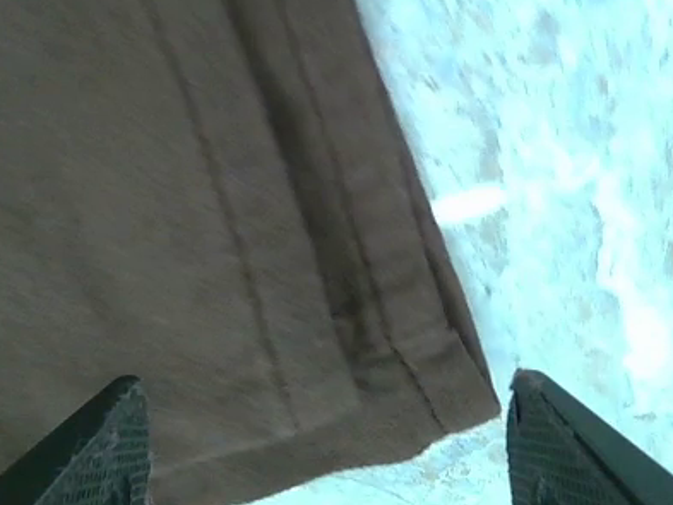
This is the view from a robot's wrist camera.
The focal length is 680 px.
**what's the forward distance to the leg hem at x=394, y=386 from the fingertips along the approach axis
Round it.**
About 5 centimetres, forward only.

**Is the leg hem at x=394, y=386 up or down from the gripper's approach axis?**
Shift down.

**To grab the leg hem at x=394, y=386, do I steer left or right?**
My answer: right.

